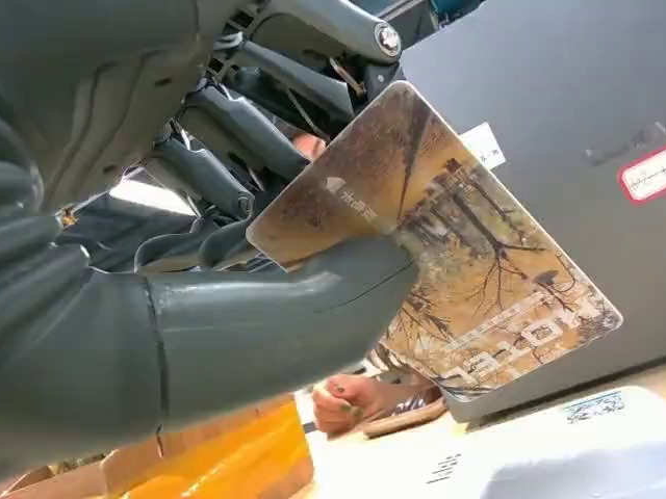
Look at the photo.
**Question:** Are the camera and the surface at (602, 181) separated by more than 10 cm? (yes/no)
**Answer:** Yes.

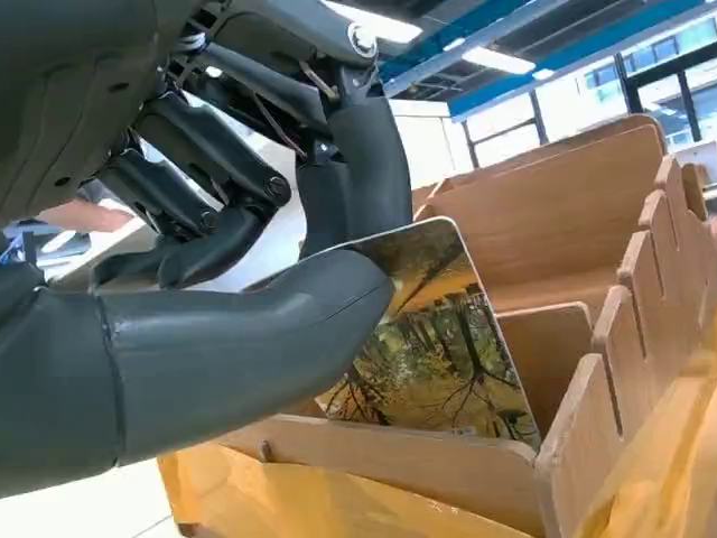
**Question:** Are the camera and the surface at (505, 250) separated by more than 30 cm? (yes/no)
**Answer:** No.

